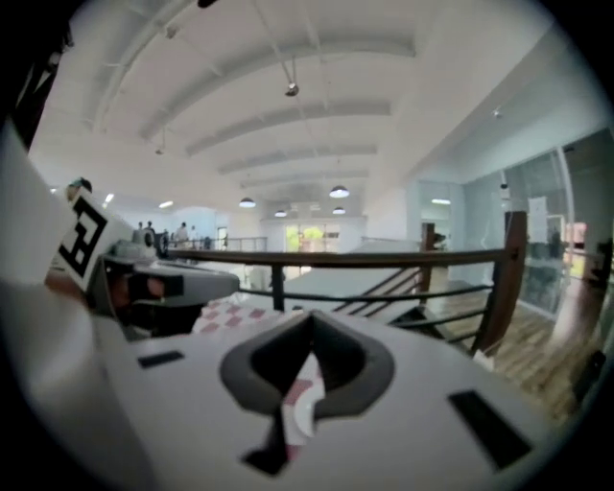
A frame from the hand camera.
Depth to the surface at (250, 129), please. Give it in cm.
Depth: 294.9cm.

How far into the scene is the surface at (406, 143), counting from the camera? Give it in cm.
It's 198.5cm away.

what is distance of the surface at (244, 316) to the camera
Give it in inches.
About 23.8in.

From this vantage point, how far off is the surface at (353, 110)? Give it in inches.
93.2in or so.

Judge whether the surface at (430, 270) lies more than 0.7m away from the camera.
Yes.

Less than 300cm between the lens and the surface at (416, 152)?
Yes.

